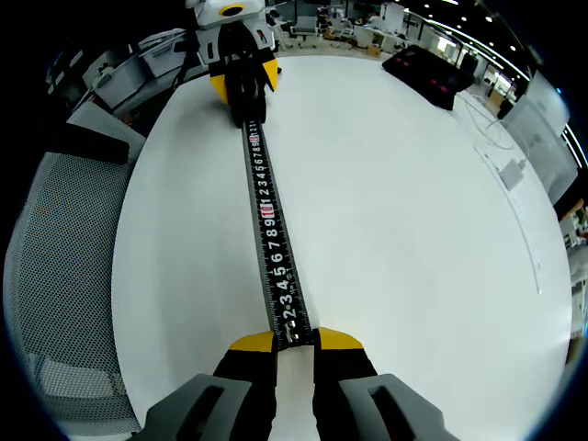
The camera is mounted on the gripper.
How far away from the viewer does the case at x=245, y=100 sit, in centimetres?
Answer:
19.2 centimetres.
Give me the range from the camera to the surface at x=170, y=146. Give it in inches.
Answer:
8.5 inches.
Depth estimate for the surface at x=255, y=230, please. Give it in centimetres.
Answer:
15.1 centimetres.
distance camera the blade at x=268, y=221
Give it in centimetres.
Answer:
14.9 centimetres.
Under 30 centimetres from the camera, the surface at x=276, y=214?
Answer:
Yes.
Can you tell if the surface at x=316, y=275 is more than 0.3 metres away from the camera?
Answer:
No.
